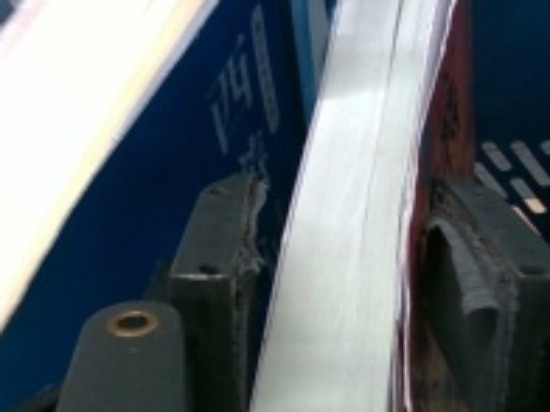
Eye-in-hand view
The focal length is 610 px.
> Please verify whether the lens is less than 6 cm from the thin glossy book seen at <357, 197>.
no
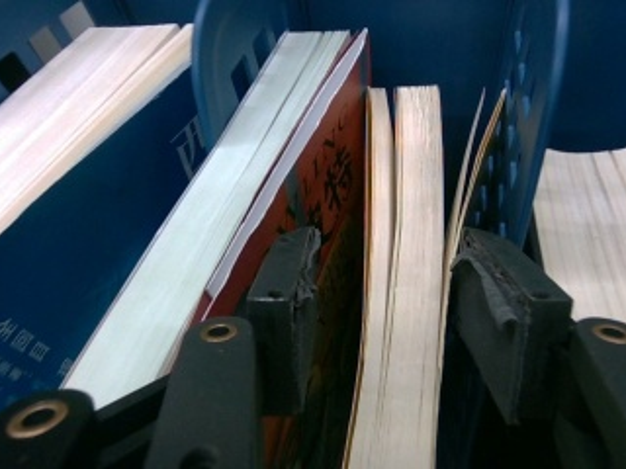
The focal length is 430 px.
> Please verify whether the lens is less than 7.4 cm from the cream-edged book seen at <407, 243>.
no
